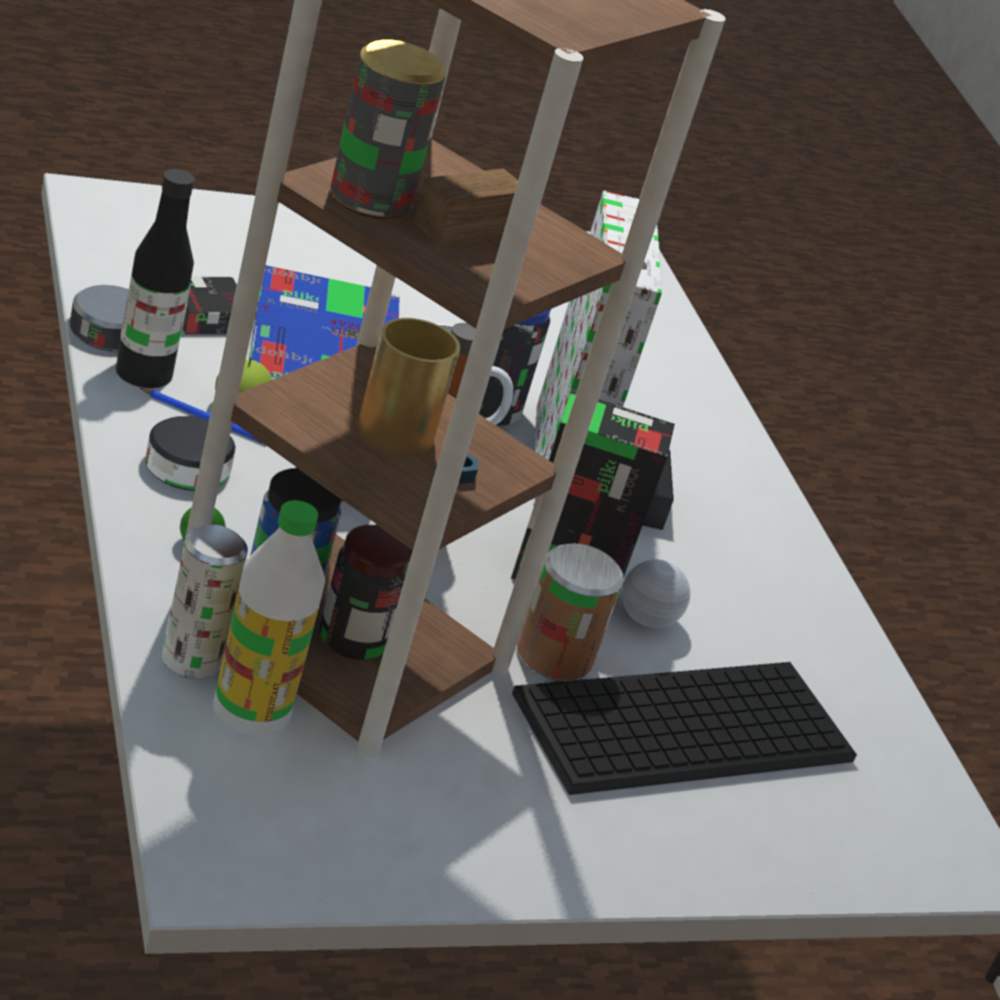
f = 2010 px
The can located at (387,129) sits 1.5 meters from the camera.
The scene depth at the ball located at (656,593) is 1.9 meters.
As the crow flies, the mug located at (408,386) to the pen located at (192,410) is 0.5 meters.
The pen located at (192,410) has a depth from the camera of 2.1 meters.
Seen from the camera, the mug located at (408,386) lies at a depth of 1.6 meters.
Depth comparison of the surface at (677,172) and the surface at (233,617): the farther is the surface at (677,172).
In the depth comparison of the surface at (474,401) and the surface at (549,192), the closer one is the surface at (474,401).
